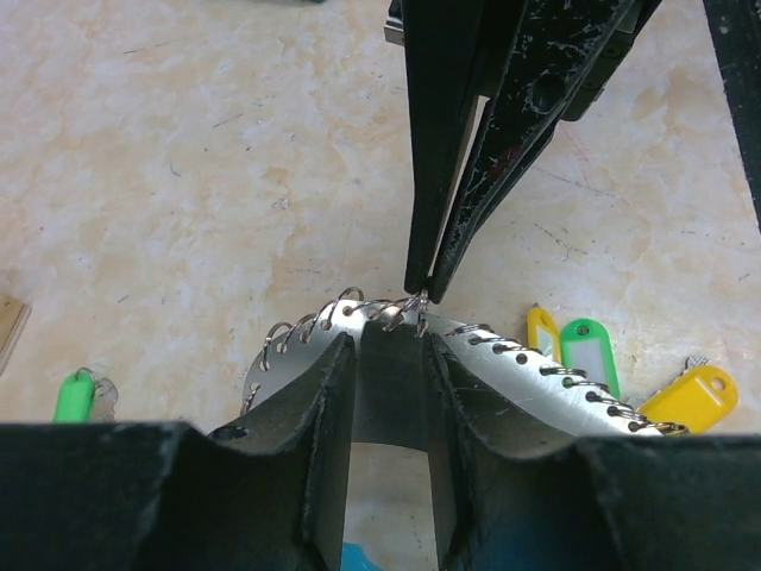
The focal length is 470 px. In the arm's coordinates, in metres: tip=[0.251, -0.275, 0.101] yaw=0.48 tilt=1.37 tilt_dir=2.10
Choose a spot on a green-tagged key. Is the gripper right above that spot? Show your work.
Green-tagged key: pixel (585, 342)
Spot straight below the gripper: (395, 353)
Error right in the picture ≈ 0.071 m
Error up in the picture ≈ 0.026 m
Picture right, in the arm's axes = (cos(yaw), sin(yaw)) = (cos(0.48), sin(0.48)) = (0.887, 0.462)
Picture up, in the arm's axes = (-sin(yaw), cos(yaw)) = (-0.462, 0.887)
Move = error right × picture right + error up × picture up = 0.071 × (0.887, 0.462) + 0.026 × (-0.462, 0.887) = (0.051, 0.056) m
New position = tip + move = (0.251, -0.275) + (0.051, 0.056) = (0.302, -0.219) m
Length of the move = √(0.051² + 0.056²) = 0.076 m
Lined up (within 0.02 m)? 0.076 ≥ 0.02, so no
